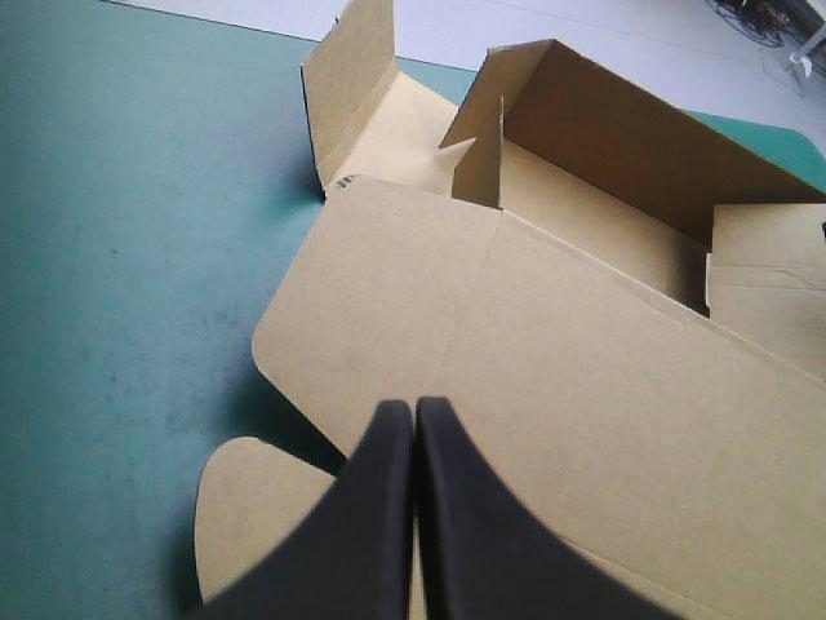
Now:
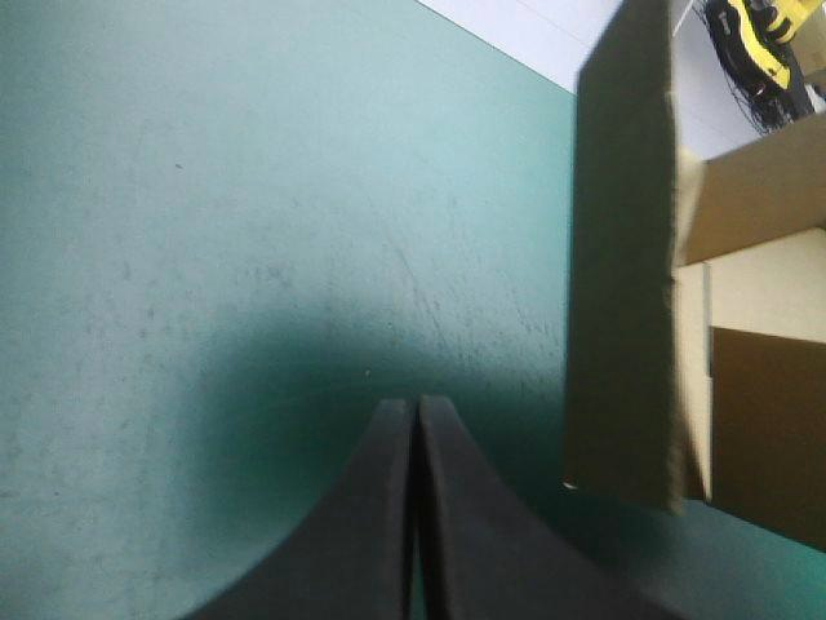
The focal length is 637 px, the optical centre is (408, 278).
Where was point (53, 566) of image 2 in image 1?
[67, 601]
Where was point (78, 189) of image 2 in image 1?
[30, 295]
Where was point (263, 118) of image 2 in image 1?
[186, 188]
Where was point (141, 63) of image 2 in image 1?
[66, 177]
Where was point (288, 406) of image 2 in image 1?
[256, 426]
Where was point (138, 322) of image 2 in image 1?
[103, 389]
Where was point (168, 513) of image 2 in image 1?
[160, 539]
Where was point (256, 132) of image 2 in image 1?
[181, 203]
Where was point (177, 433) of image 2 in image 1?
[156, 472]
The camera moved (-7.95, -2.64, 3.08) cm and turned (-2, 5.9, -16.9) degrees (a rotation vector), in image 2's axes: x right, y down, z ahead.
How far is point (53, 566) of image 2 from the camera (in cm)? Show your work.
In image 1: (67, 601)
Lens distortion: small
Corrected for the turn = (67, 601) rotated by (2, -5.9, 16.9) degrees = (-99, 467)
Shift in x = -99 - 53 = -152 px
Pixels from centre = -99 - 408 = -507 px
Depth = (focal length * move right - pixels from centre * move ahead) / shift = (637 * (-7.95) - (-507) * 3.08) / (-152) = (-5064.15 - (-1561.56)) / (-152) = -3502.59 / (-152) = 23.0 cm
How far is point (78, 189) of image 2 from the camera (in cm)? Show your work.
In image 1: (30, 295)
Lens distortion: small
Corrected for the turn = (30, 295) rotated by (2, -5.9, 16.9) degrees = (-49, 145)
Shift in x = -49 - 78 = -127 px
Pixels from centre = -49 - 408 = -457 px
Depth = (focal length * move right - pixels from centre * move ahead) / shift = (637 * (-7.95) - (-457) * 3.08) / (-127) = (-5064.15 - (-1407.56)) / (-127) = -3656.59 / (-127) = 28.8 cm
